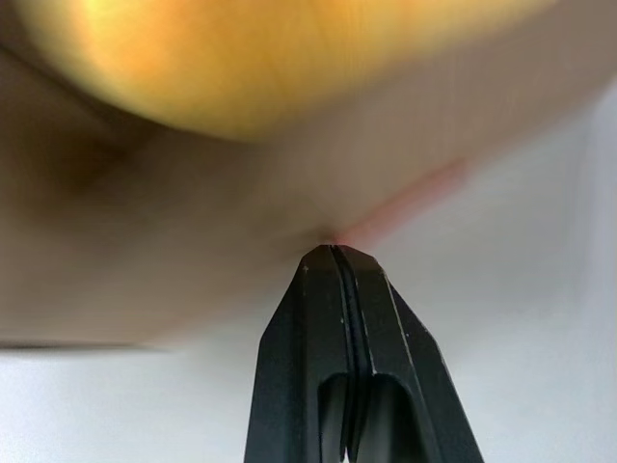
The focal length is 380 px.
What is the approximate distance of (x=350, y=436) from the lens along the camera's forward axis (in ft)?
0.215

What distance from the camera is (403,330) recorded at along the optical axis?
0.065 m

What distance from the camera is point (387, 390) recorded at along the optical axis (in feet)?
0.192

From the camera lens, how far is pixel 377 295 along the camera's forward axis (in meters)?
0.070

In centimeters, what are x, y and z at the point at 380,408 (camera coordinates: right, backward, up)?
(1.1, -6.0, -2.8)

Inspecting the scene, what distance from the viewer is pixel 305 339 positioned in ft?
0.206

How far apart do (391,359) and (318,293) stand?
0.059 feet

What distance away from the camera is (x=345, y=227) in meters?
0.094

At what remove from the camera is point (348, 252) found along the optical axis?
0.081 meters

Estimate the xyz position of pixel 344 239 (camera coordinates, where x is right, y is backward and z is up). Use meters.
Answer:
(0.009, -0.095, -0.002)

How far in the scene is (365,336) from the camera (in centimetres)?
6.3

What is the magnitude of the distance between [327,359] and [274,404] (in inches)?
0.41

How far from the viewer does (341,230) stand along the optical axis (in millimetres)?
93

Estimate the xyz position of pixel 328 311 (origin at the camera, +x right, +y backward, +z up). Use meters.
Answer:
(0.004, -0.068, -0.014)
